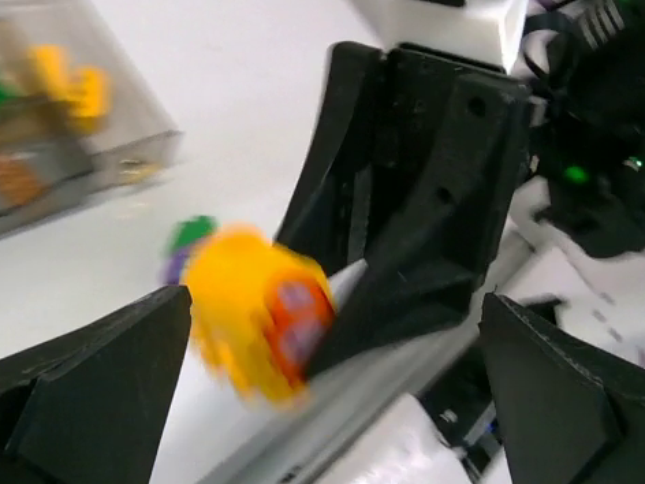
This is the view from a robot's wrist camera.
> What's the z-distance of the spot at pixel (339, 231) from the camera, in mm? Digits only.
236
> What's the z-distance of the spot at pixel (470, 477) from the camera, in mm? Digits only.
562
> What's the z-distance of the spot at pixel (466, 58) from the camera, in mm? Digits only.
206
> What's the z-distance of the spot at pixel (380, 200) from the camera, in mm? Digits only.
243
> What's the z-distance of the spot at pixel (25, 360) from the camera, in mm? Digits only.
94
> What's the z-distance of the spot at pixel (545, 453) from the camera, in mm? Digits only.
96
